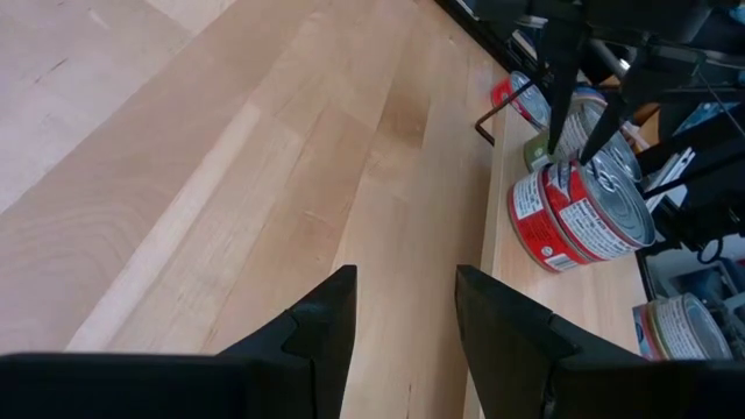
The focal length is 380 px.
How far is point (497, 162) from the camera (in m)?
0.34
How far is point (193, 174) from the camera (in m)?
0.21
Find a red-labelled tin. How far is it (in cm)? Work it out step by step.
Position in the image: (544, 240)
Edges: (518, 182), (564, 269)
Size in the image = √((564 - 518)² + (269 - 182)²) = 98 px
Physical size ≈ 7.7 cm
Distance = focal length × physical size / size in the image = 380 × 7.7 / 98 = 29.9 cm
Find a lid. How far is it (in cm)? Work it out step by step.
Position in the image: (614, 193)
Edges: (588, 162), (651, 242)
Size in the image = √((651 - 588)² + (242 - 162)²) = 102 px
Physical size ≈ 7.1 cm
Distance = focal length × physical size / size in the image = 380 × 7.1 / 102 = 26.5 cm
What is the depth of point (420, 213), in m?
0.30
